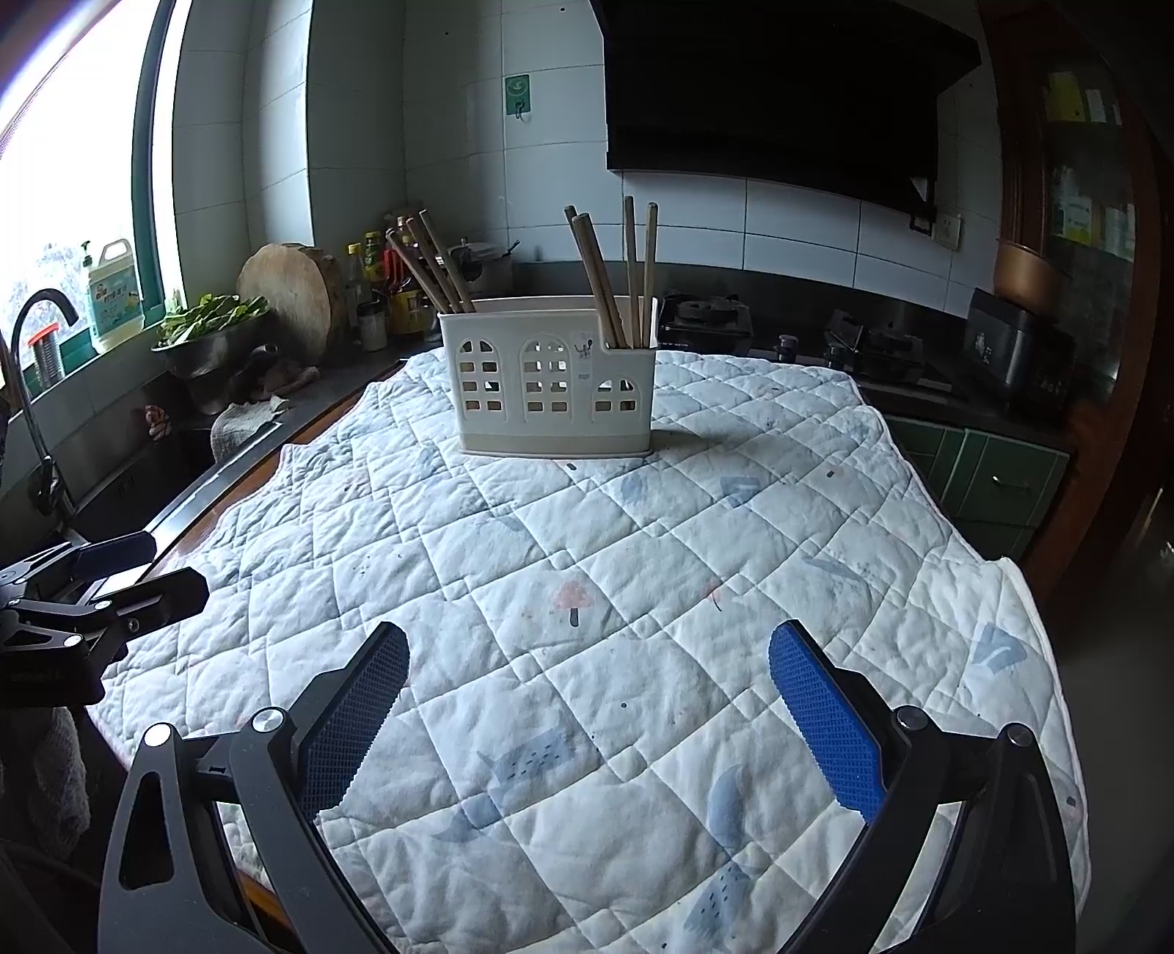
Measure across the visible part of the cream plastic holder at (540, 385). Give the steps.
Physical span ~ 18.5 cm
Edge pixels: (450, 377), (654, 377)
Span in pixels = 654 - 450 = 204 px
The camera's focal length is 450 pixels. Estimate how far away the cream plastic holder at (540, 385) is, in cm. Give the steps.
Distance = focal length * physical span / span in pixels = 450 * 18.5 / 204 = 40.8 cm
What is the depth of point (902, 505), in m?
0.350
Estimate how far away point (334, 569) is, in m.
0.305
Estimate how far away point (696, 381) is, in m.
0.590
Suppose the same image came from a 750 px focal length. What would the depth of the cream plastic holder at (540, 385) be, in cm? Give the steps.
Distance = focal length * physical span / span in pixels = 750 * 18.5 / 204 = 68.0 cm
